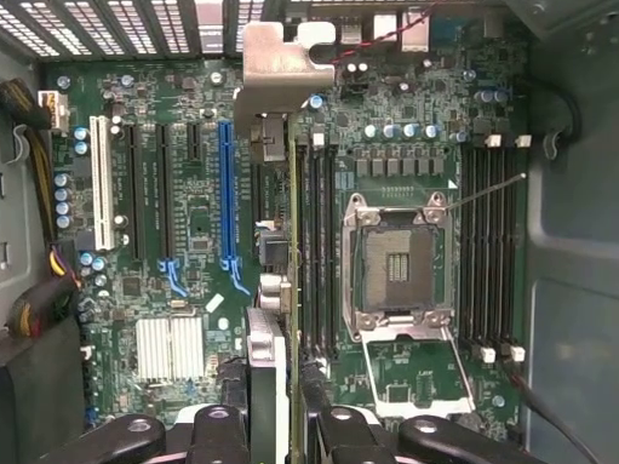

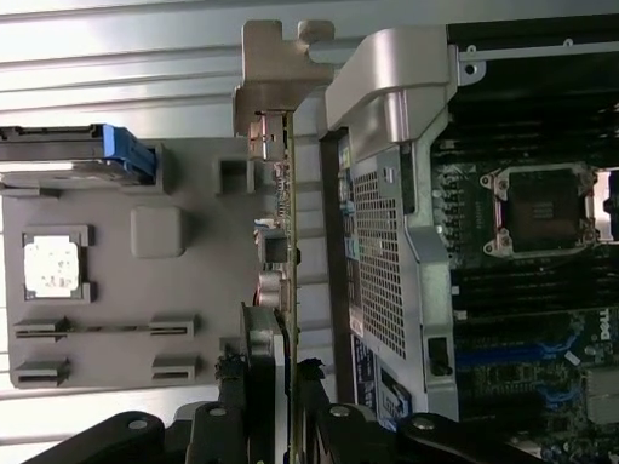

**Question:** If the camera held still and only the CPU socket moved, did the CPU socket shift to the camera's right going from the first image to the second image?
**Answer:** Yes

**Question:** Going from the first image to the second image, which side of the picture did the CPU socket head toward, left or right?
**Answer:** Right

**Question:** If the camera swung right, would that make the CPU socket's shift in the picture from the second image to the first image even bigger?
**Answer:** Yes

